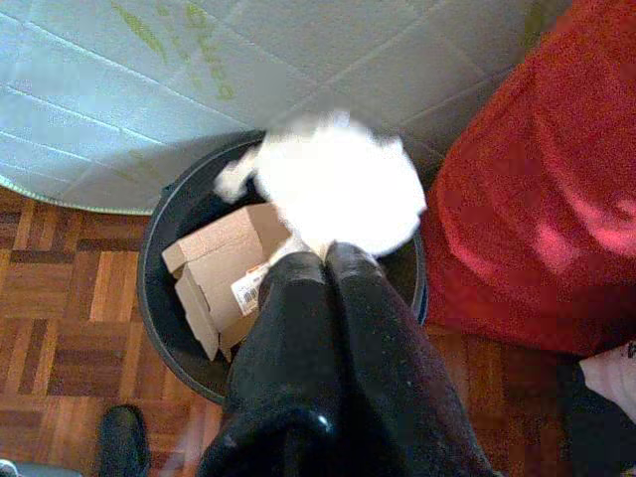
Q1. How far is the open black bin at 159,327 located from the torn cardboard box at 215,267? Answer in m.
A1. 0.101 m.

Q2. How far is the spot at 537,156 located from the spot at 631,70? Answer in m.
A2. 0.085 m.

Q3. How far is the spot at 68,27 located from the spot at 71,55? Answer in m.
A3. 0.035 m.

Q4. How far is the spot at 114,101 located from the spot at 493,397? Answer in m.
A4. 0.700 m.

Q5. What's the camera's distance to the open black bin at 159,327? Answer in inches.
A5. 15.8 in.

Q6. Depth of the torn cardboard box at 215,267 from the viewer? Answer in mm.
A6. 480 mm.

